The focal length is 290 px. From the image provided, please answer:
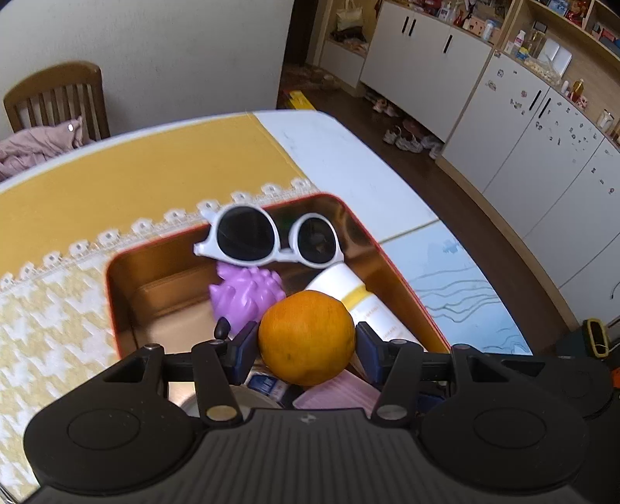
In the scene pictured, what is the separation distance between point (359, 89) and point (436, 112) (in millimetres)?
865

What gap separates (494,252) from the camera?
1.462 meters

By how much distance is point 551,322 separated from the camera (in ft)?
4.137

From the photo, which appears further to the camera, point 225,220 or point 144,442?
point 225,220

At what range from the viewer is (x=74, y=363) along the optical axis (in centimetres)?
16.4

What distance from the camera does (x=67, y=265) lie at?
0.676 ft

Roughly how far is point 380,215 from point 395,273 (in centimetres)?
14.3

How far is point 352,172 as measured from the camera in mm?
360

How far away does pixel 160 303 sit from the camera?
20.7 cm

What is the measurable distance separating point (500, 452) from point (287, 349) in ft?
0.337

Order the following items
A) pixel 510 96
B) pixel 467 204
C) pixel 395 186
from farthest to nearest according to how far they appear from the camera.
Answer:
pixel 467 204
pixel 510 96
pixel 395 186

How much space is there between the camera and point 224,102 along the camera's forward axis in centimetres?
101.7

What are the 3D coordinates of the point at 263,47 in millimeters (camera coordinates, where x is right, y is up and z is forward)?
(-170, 820, 897)

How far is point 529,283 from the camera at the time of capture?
4.566 feet

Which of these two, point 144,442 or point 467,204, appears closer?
point 144,442

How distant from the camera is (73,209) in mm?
240

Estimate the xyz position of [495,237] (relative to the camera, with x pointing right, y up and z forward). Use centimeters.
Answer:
(118.1, 13.2, 154.8)

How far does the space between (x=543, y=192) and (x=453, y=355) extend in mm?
1796

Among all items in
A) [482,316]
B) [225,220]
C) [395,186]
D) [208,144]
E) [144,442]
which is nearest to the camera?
[144,442]

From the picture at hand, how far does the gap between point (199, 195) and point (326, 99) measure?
89.03 inches

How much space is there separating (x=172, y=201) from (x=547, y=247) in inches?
74.69

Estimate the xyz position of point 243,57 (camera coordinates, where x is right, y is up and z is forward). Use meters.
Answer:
(-0.246, 0.768, 0.893)

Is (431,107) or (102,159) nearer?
(102,159)
